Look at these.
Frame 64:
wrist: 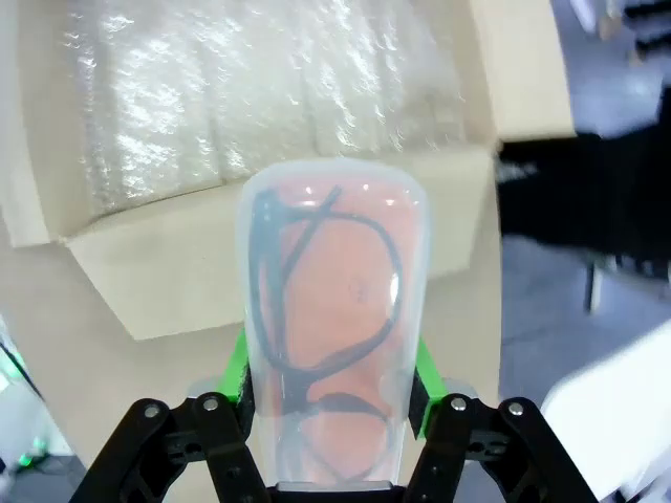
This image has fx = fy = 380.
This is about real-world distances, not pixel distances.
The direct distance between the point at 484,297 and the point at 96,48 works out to 20 in.
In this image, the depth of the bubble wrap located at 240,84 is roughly 12 in.
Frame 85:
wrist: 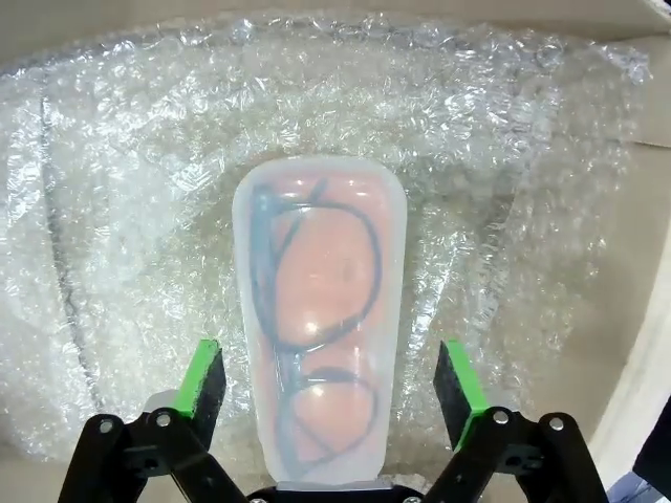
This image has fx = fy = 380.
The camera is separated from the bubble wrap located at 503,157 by 5 in.
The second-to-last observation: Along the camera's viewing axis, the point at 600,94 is 53 in out.
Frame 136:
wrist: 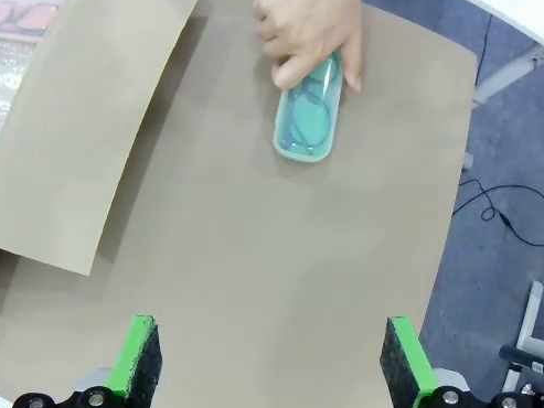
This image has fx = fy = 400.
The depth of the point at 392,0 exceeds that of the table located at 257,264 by 41 in.
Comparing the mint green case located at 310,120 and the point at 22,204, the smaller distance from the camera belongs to the point at 22,204.
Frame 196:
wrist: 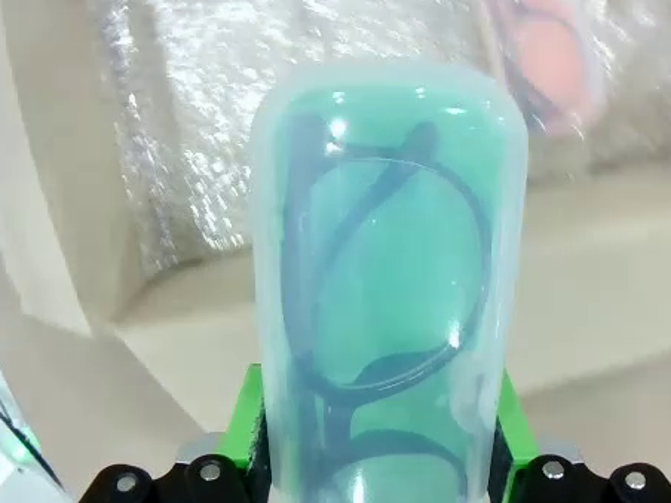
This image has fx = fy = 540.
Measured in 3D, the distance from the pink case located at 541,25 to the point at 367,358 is 9 in.
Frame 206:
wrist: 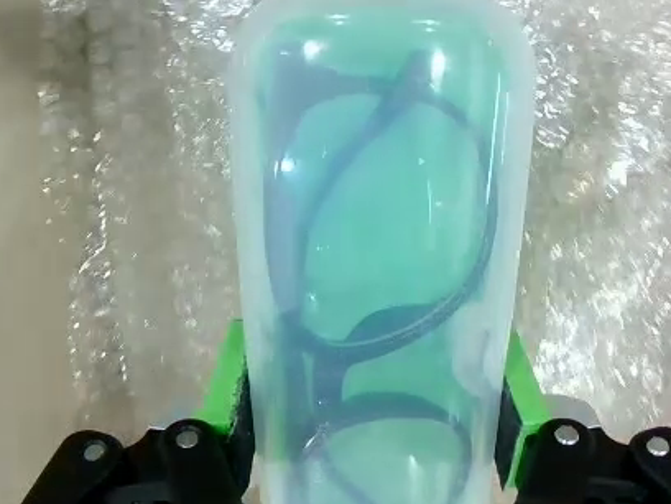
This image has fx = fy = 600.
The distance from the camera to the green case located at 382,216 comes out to 4 in.
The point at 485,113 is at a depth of 4 in.
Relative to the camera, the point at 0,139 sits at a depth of 6 in.
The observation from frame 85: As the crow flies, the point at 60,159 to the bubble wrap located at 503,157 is 7 in.
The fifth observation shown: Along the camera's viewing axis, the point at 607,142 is 6 in out.
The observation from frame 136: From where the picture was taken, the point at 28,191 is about 13 in away.
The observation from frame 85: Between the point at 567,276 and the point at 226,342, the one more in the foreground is the point at 567,276.
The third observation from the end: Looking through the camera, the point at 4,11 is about 15 in away.
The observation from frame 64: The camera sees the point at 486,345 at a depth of 18 in.
